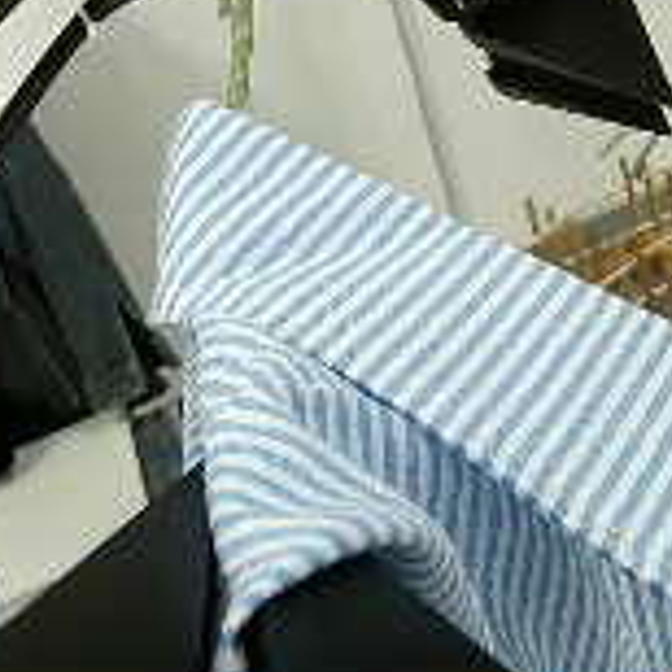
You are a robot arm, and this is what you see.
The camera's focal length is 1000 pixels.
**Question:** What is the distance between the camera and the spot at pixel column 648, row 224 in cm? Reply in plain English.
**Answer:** Depth: 111.1 cm.

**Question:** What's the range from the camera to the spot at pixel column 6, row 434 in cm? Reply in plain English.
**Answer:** 117.6 cm from the camera.

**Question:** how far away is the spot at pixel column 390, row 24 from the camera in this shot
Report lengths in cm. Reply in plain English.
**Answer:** Roughly 115.7 cm from the viewpoint.

